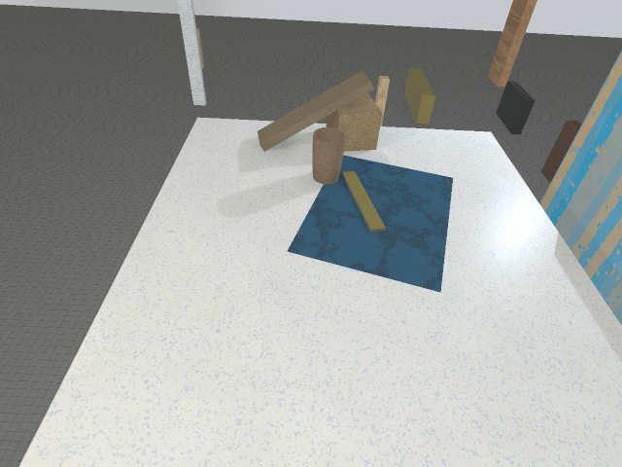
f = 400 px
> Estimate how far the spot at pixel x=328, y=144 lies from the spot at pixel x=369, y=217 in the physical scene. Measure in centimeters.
~14 centimetres.
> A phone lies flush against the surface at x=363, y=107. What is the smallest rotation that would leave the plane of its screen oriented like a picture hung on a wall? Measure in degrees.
~90 deg.
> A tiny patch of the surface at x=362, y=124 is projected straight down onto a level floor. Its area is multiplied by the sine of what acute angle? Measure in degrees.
~0 deg.
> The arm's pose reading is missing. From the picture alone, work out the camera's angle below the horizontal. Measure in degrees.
~42 deg.
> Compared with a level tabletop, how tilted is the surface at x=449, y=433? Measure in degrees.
~0 deg.
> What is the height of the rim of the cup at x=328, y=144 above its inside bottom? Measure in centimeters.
~8 centimetres.
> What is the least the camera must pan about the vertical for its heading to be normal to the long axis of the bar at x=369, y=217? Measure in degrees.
~77 deg.
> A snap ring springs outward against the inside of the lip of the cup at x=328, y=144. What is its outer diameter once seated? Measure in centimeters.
~5 centimetres.
